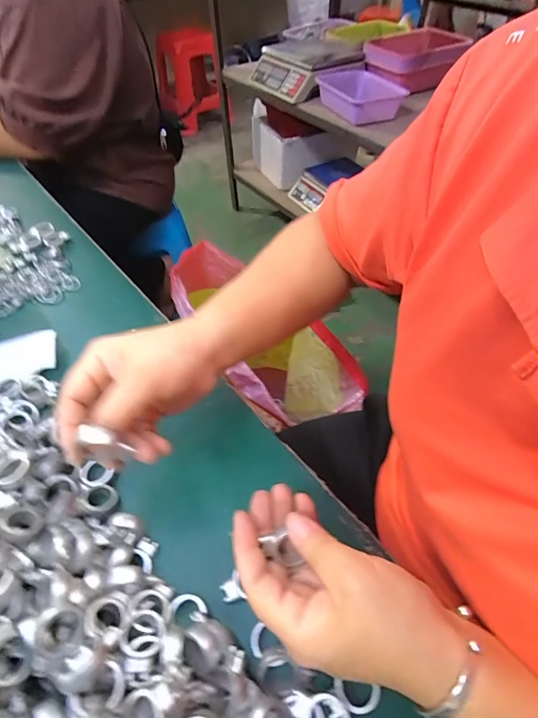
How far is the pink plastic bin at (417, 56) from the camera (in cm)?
113.9
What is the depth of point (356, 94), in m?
1.050
